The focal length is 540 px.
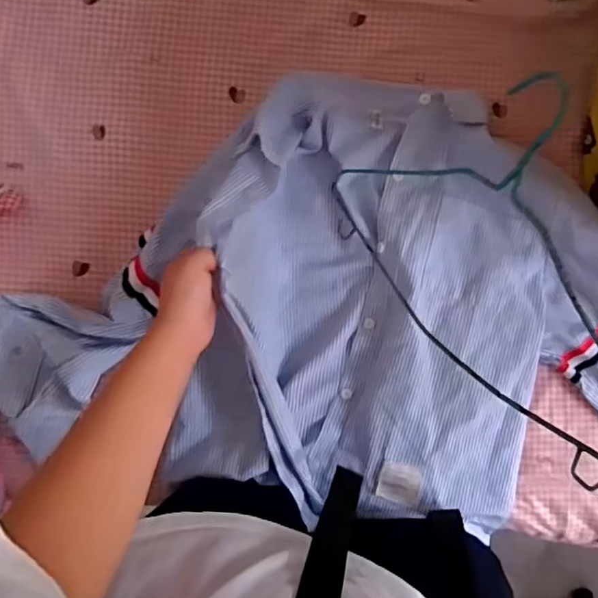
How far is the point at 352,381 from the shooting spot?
25.59 inches

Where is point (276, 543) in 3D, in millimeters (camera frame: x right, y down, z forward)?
(-11, 199, 484)

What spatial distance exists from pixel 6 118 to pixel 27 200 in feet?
0.324

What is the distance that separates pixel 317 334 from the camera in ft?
2.152

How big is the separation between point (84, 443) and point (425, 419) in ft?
1.156

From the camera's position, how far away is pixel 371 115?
1.971ft

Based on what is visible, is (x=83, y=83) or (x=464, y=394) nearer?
(x=464, y=394)

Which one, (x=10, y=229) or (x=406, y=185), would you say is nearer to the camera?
(x=406, y=185)

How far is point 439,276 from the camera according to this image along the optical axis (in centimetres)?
60.5

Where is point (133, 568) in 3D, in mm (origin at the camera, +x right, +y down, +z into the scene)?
(-117, 201, 471)

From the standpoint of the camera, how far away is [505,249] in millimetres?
600

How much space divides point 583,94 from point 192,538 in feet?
1.982

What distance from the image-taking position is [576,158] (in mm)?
590

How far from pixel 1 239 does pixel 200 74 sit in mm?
298

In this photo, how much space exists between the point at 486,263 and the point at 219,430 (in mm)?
364

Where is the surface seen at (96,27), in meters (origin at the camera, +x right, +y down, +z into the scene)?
(-0.228, -0.323, 0.663)

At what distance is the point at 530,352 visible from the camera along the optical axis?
601 mm

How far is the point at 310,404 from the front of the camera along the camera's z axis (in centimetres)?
65.7

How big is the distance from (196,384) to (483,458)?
34.2cm

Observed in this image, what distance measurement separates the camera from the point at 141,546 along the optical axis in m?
0.490

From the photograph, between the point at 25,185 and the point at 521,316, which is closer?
the point at 521,316
